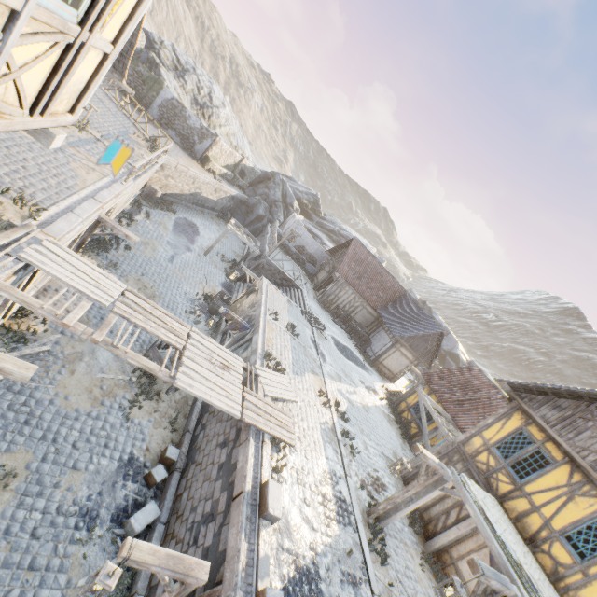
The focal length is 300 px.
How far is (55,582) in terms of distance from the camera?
6.04 meters

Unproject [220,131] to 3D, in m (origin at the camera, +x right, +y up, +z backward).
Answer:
(-9.48, 20.26, -36.31)

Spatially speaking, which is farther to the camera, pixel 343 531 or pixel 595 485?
pixel 595 485

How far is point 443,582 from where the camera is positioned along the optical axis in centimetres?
614

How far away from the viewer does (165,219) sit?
22.5m

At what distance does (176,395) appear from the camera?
11664mm

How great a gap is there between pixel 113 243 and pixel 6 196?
25.2 ft

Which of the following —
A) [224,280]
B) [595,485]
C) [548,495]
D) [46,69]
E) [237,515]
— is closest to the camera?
[46,69]

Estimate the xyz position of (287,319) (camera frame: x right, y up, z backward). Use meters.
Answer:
(-0.61, -1.20, -17.05)

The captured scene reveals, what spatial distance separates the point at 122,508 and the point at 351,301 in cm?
2118

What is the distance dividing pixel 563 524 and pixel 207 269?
70.4 ft

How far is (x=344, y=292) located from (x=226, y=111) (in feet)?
97.6

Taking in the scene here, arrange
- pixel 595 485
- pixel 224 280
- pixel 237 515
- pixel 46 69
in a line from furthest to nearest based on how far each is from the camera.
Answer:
pixel 224 280
pixel 595 485
pixel 237 515
pixel 46 69

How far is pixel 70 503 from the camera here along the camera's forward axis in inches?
278

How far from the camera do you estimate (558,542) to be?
8773mm

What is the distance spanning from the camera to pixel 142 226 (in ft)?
62.7

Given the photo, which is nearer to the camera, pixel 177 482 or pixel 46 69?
pixel 46 69

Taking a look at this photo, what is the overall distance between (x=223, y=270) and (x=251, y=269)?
7.61 ft

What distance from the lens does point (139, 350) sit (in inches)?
466

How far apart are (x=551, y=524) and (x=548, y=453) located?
2.09m

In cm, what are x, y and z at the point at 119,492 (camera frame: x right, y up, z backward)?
(-476, -518, -796)

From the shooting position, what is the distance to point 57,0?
2.21 metres

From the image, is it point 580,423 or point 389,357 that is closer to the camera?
point 580,423
